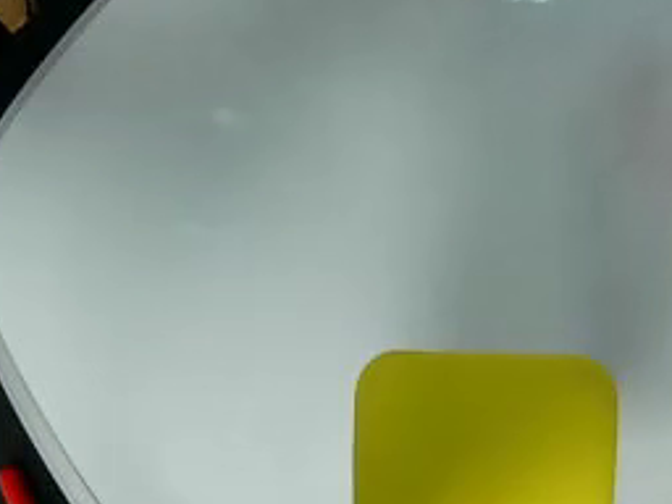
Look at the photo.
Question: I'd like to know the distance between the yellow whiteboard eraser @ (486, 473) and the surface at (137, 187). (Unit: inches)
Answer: I get 8.7 in.

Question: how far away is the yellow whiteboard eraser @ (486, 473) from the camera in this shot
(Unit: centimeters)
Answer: It's about 8.7 cm away.

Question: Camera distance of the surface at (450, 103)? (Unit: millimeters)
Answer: About 213 mm.

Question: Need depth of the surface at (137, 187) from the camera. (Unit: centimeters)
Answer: The camera is 25.7 cm from the surface at (137, 187).

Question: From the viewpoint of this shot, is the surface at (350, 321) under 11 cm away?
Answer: no

